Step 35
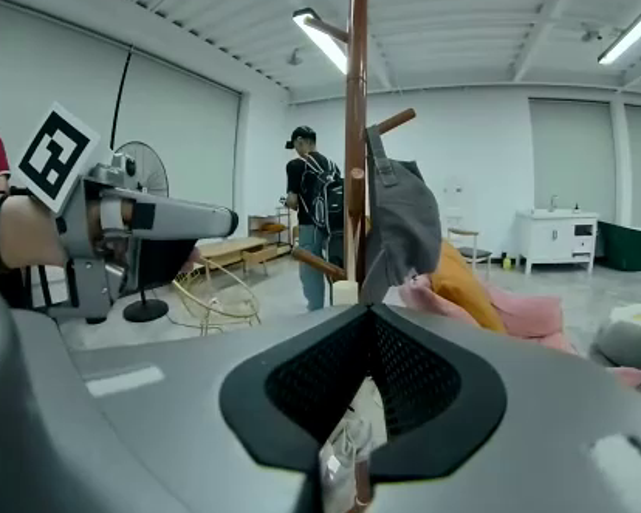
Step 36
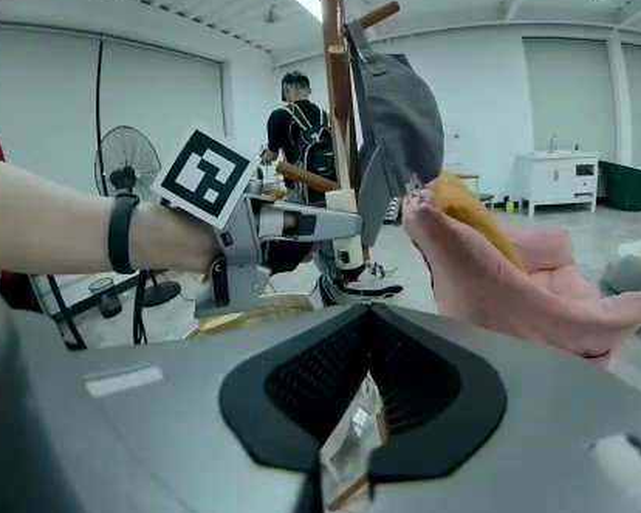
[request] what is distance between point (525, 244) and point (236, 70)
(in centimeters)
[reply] 385.7 cm
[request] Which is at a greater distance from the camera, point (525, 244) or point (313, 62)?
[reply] Point (313, 62)
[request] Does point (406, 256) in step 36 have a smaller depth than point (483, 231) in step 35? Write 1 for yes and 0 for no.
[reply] 1
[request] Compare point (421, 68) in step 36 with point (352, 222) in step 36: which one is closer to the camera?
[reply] Point (352, 222) in step 36
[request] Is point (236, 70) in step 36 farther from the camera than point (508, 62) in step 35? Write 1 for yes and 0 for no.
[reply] 1
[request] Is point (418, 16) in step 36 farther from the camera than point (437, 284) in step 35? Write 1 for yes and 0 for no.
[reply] 1
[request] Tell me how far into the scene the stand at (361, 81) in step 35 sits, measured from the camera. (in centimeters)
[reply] 28.0 cm
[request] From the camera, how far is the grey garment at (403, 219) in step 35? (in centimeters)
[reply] 28.4 cm
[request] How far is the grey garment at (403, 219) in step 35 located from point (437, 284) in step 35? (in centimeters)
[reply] 27.8 cm
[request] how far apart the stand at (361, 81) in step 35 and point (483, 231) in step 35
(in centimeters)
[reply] 323.7 cm
